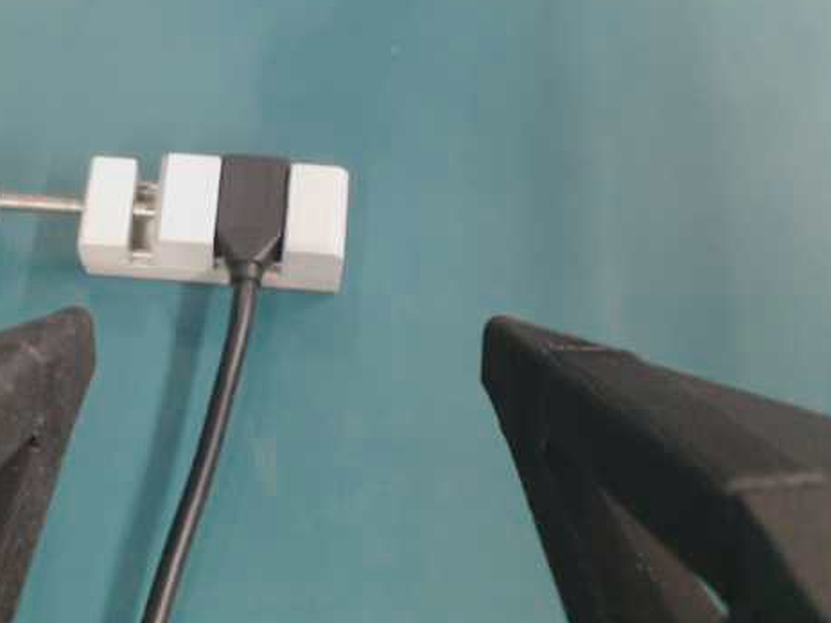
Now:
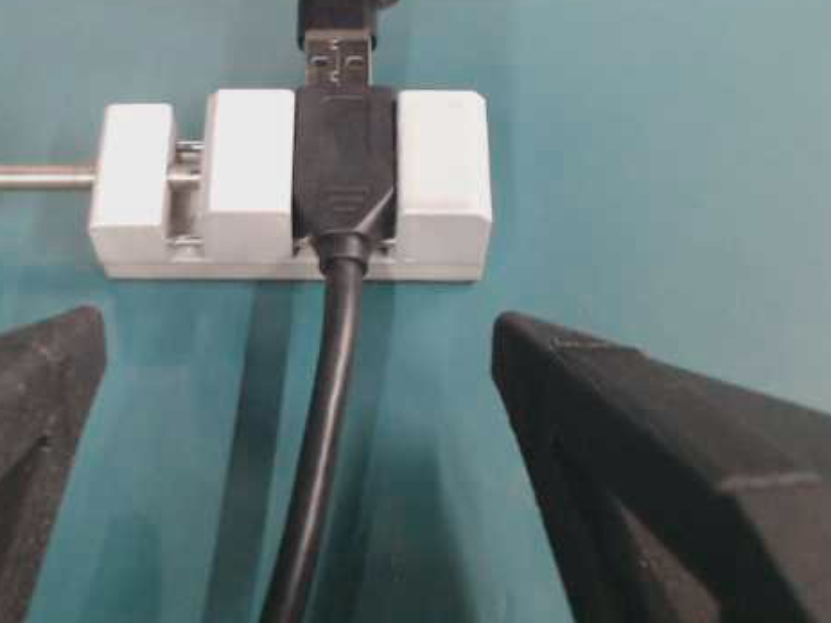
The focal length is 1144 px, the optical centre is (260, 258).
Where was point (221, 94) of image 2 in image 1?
[172, 156]
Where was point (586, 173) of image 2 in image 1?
[418, 211]
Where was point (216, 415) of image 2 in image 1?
[158, 369]
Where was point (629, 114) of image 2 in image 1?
[452, 169]
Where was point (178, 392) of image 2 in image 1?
[134, 352]
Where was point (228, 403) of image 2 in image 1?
[167, 361]
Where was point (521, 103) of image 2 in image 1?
[379, 157]
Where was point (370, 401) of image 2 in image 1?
[261, 363]
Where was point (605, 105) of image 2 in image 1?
[437, 161]
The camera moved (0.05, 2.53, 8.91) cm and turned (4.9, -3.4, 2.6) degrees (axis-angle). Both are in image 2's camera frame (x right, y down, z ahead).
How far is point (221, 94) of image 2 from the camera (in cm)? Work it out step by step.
Same point in image 1: (172, 156)
Lens distortion: small
Without the rotation = (172, 156) rotated by (-4.9, 3.4, -2.6) degrees = (238, 257)
Parallax in y = 257 - 94 = 163 px
Pixels from centre = 257 - 258 = -1 px
Depth = (focal length * move down - pixels from centre * move ahead) / parallax = (1144 * 2.53 - (-1) * 8.91) / 163 = (2894.32 - (-8.91)) / 163 = 2903.23 / 163 = 17.8 cm
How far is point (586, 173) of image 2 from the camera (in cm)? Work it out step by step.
Same point in image 1: (418, 211)
Lens distortion: small
Without the rotation = (418, 211) rotated by (-4.9, 3.4, -2.6) degrees = (488, 300)
Parallax in y = 300 - 173 = 127 px
Pixels from centre = 300 - 258 = 42 px
Depth = (focal length * move down - pixels from centre * move ahead) / parallax = (1144 * 2.53 - 42 * 8.91) / 127 = (2894.32 - 374.22) / 127 = 2520.1 / 127 = 19.8 cm
